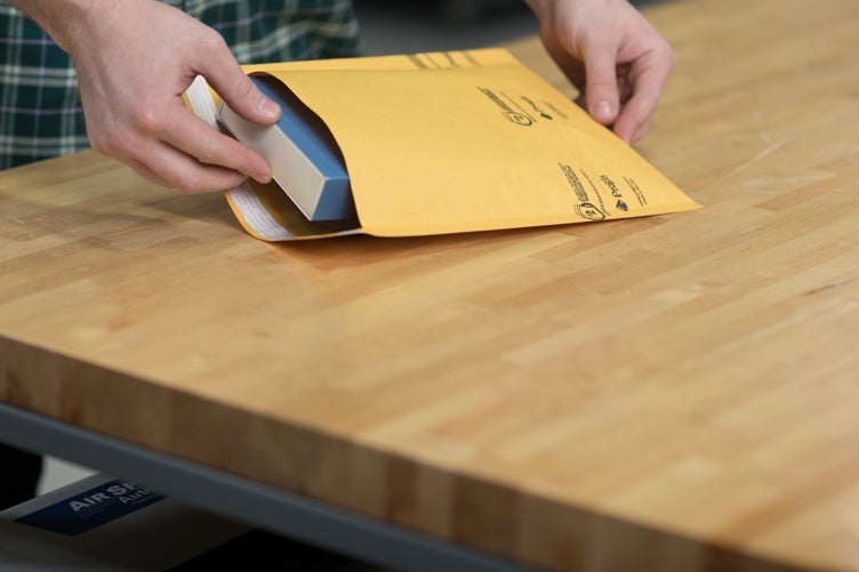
1. I'd like the distance from the camera to the blue book.
a) 1.51 metres
b) 0.85 metres
a
2. If I drew a straight line from point column 739, row 150 to the blue book at pixel column 297, row 154, how long would it be?
a) 0.22 metres
b) 0.13 metres
c) 0.39 metres
c
3. Which is closer to the camera if you compare point column 13, row 151 and point column 96, row 61?
a) point column 96, row 61
b) point column 13, row 151
a
4. What's farther from the viewpoint: point column 835, row 464 or point column 739, row 150?
a) point column 739, row 150
b) point column 835, row 464
a
5. Using depth, how far is point column 96, row 61 from point column 13, row 151?
a) 0.12 metres
b) 0.39 metres
c) 0.22 metres
b
